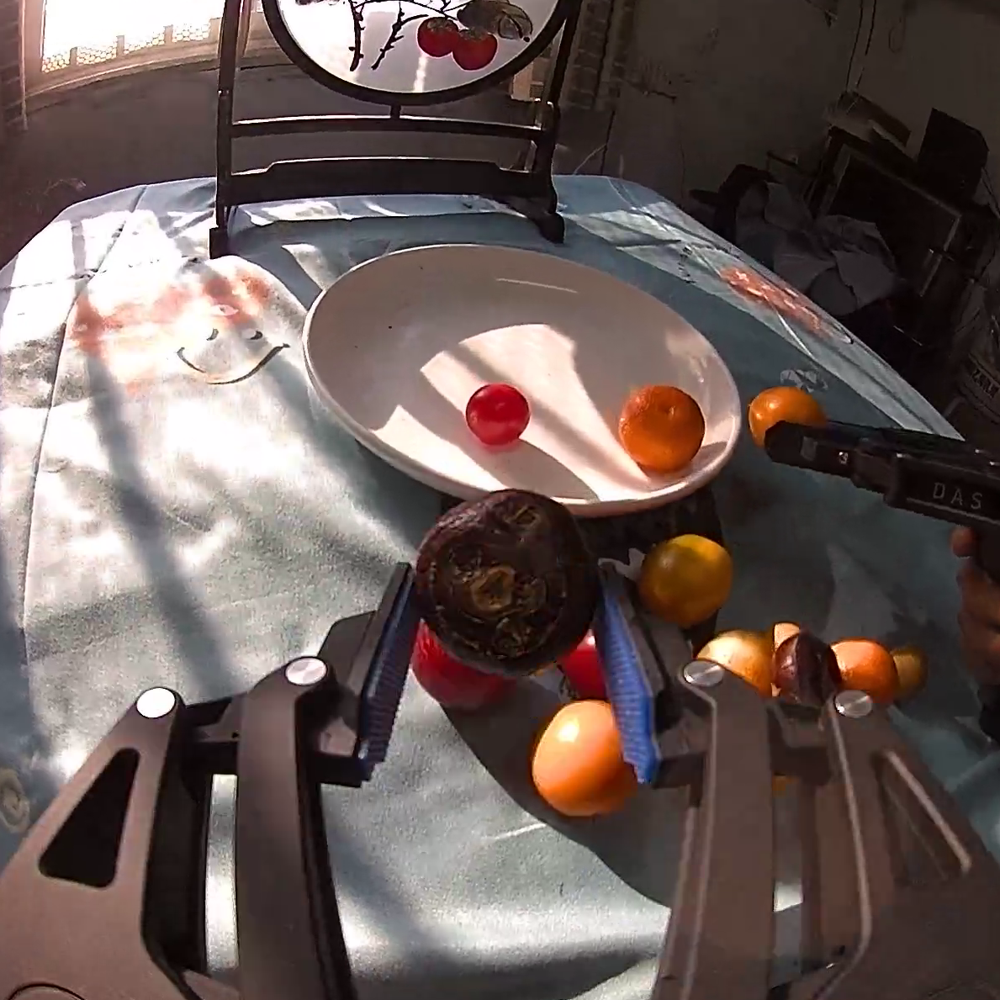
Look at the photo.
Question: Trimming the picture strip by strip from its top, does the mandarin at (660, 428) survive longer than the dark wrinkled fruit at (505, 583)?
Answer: no

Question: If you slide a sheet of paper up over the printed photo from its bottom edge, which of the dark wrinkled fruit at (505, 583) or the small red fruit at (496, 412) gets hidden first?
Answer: the dark wrinkled fruit

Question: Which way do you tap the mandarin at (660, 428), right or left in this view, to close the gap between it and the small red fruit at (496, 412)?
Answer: left

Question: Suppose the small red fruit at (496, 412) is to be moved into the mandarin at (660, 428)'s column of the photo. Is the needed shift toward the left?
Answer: no

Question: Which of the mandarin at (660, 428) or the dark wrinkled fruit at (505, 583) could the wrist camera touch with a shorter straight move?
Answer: the dark wrinkled fruit

